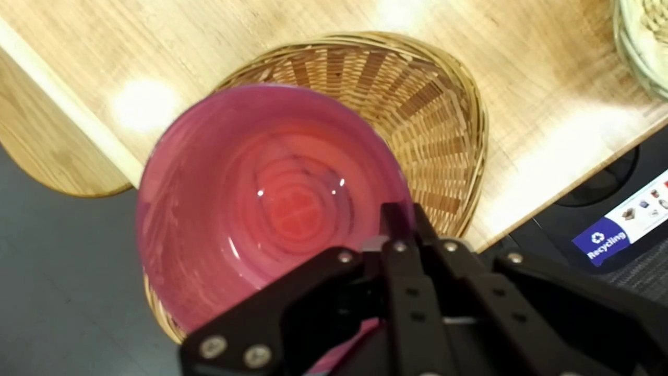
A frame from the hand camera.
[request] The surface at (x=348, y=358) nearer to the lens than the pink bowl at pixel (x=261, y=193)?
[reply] yep
